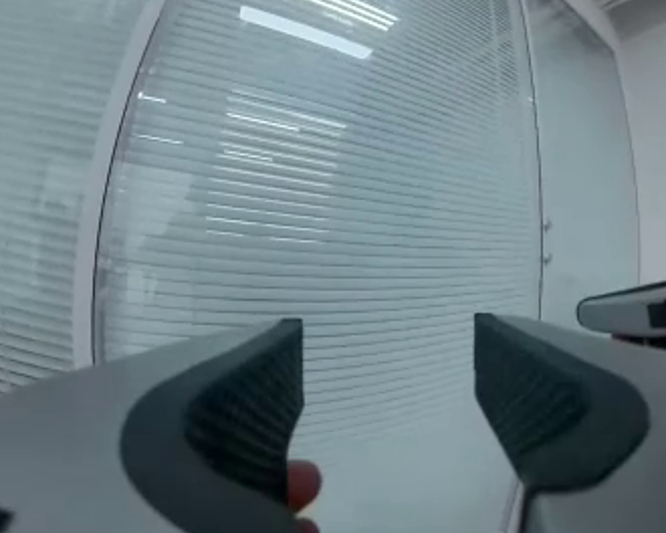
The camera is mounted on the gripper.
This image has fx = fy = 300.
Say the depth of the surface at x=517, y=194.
It's 68.6 cm away.

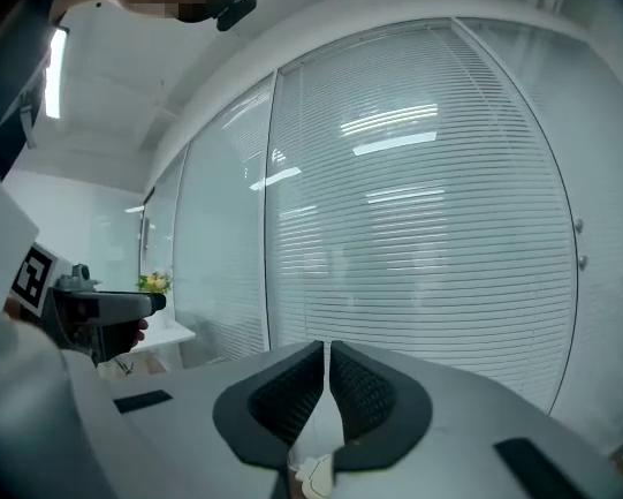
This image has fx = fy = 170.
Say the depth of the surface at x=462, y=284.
It's 32.7 cm away.

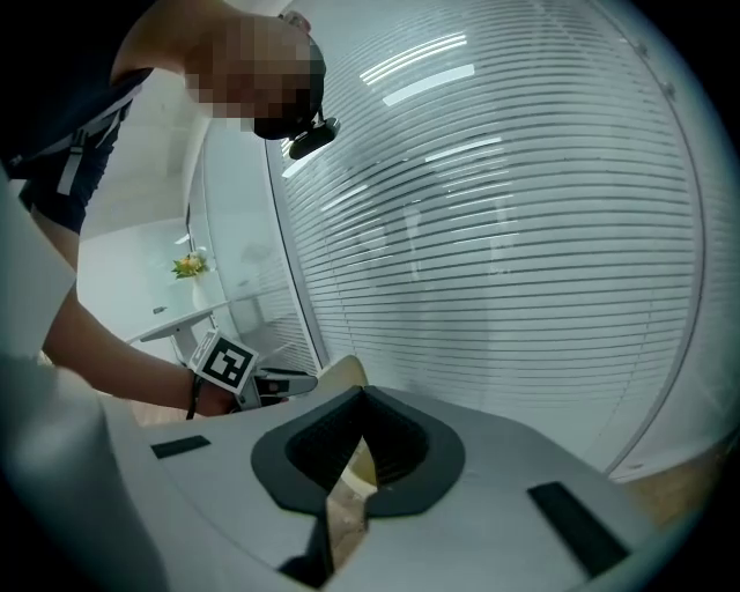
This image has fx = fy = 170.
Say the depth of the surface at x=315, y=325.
It's 53.3 cm away.

